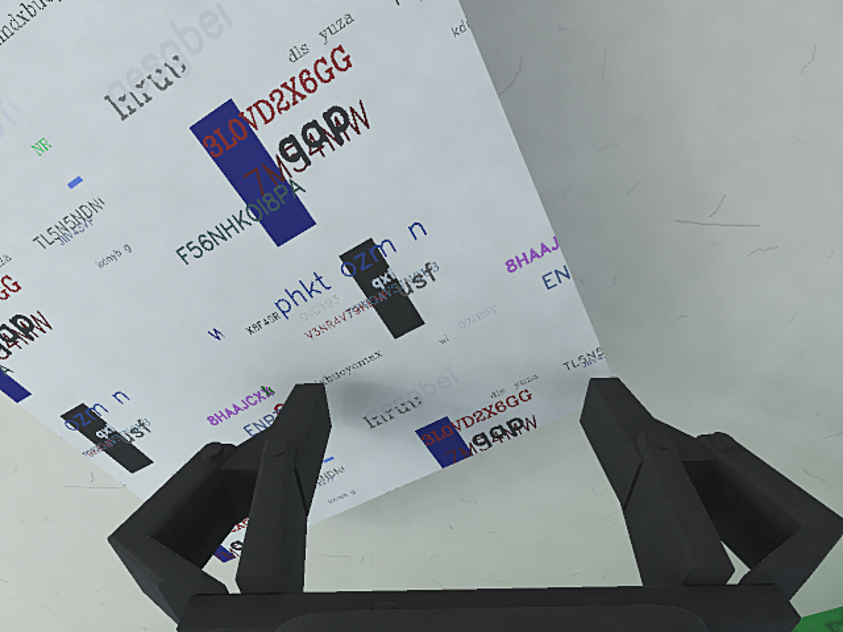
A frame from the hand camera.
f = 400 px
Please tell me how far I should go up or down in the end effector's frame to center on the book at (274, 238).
Should be 2.0in up.
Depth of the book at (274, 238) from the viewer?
It's 4.1in away.
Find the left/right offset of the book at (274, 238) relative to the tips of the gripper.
That's 1.9in left.
